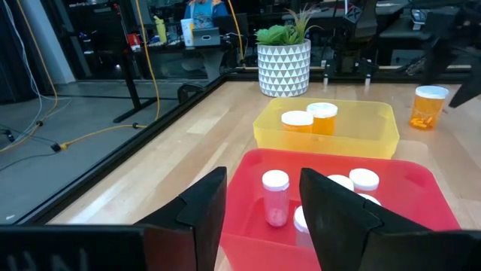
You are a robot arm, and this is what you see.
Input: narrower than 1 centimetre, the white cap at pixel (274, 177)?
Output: No
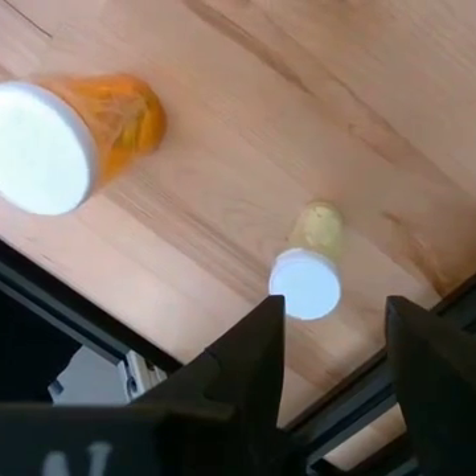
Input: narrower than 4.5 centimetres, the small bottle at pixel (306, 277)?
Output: Yes
